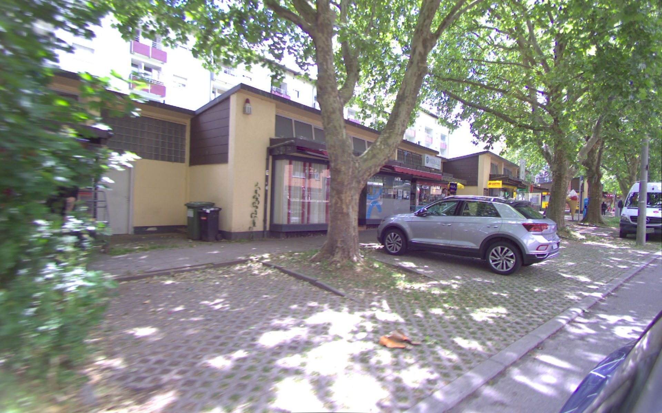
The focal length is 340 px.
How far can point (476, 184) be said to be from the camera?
2197 centimetres

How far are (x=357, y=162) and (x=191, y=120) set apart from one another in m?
7.08

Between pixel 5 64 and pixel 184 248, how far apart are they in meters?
6.11

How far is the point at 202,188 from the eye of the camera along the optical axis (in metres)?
10.7

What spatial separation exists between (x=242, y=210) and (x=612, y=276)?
8.90 metres

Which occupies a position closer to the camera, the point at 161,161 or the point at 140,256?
the point at 140,256

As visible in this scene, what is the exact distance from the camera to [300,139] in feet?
32.4

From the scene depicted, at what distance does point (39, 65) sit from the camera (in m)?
2.53

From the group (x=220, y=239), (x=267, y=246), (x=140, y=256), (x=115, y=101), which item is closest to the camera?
(x=115, y=101)

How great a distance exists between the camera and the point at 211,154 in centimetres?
1042

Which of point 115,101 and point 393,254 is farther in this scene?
point 393,254

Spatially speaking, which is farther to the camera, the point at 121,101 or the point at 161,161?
the point at 161,161

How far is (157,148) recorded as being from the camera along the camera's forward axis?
10.7 metres

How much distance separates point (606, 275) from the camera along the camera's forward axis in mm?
7205

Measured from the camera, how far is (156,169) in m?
10.7

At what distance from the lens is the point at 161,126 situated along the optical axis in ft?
35.5

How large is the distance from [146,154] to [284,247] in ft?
18.3

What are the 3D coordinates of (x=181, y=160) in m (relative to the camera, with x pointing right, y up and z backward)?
(-4.81, 1.34, -11.32)

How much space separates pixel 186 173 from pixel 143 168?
129 cm

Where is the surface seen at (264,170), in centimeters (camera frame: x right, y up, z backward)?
(-188, 93, -1041)

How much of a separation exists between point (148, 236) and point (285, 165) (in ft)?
14.6

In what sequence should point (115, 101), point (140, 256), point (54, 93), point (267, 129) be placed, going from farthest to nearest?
point (267, 129) > point (140, 256) > point (115, 101) > point (54, 93)

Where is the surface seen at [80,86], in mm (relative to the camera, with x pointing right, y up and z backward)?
(-2533, 1156, -3527)
